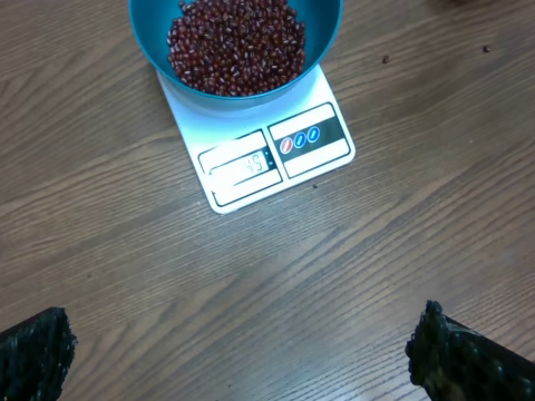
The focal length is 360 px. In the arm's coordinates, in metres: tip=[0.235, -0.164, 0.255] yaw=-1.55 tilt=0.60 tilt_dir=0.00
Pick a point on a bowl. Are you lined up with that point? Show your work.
Bowl: pixel (157, 23)
Where the gripper would land, going straight down: (244, 274)
Error right in the picture ≈ -0.079 m
Error up in the picture ≈ 0.220 m
Picture right, in the arm's axes = (cos(yaw), sin(yaw)) = (cos(-1.55), sin(-1.55)) = (0.021, -1.000)
Picture up, in the arm's axes = (-sin(yaw), cos(yaw)) = (1.000, 0.021)
Move = error right · picture right + error up · picture up = -0.079 · (0.021, -1.000) + 0.220 · (1.000, 0.021) = (0.218, 0.084) m
Target = tip + move = (0.235, -0.164) + (0.218, 0.084) = (0.453, -0.080) m
Length of the move = √(0.218² + 0.084²) = 0.234 m
Lined up (within 0.02 m)? 0.234 ≥ 0.02, so no
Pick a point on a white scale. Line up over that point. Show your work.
White scale: pixel (264, 146)
Where the gripper would land, going straight down: (244, 274)
Error right in the picture ≈ 0.018 m
Error up in the picture ≈ 0.124 m
Picture right, in the arm's axes = (cos(yaw), sin(yaw)) = (cos(-1.55), sin(-1.55)) = (0.021, -1.000)
Picture up, in the arm's axes = (-sin(yaw), cos(yaw)) = (1.000, 0.021)
Move = error right · picture right + error up · picture up = 0.018 · (0.021, -1.000) + 0.124 · (1.000, 0.021) = (0.124, -0.015) m
Target = tip + move = (0.235, -0.164) + (0.124, -0.015) = (0.359, -0.179) m
Length of the move = √(0.124² + (-0.015)²) = 0.125 m
Lined up before moving (within 0.02 m)? 0.125 ≥ 0.02, so no
